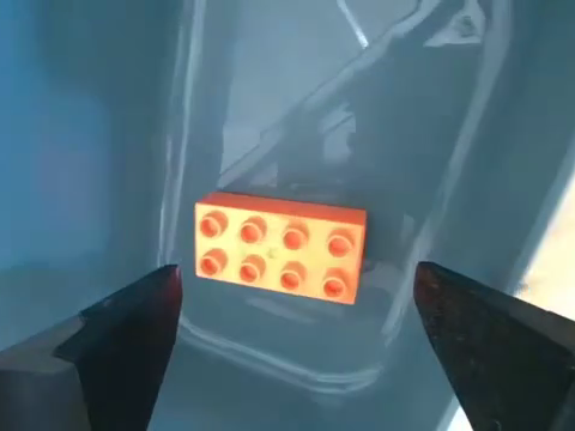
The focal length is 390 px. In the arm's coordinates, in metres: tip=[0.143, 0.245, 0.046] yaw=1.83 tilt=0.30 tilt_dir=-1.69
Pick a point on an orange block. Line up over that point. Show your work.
Orange block: pixel (280, 247)
Where the gripper would land: (312, 259)
Offset right in the image ≈ -0.011 m
Offset up in the image ≈ 0.003 m
Image right, in the arm's axes = (cos(yaw), sin(yaw)) = (cos(1.83), sin(1.83)) = (-0.256, 0.967)
Image up, in the arm's axes = (-sin(yaw), cos(yaw)) = (-0.967, -0.256)
Move = offset right · image right + offset up · image up = -0.011 · (-0.256, 0.967) + 0.003 · (-0.967, -0.256) = (0.000, -0.011) m
New position = tip + move = (0.143, 0.245) + (0.000, -0.011) = (0.143, 0.234) m
Distance to move = √(0.000² + (-0.011)²) = 0.011 m
Lined up to begin with (within 0.02 m)? 0.011 < 0.02, so yes
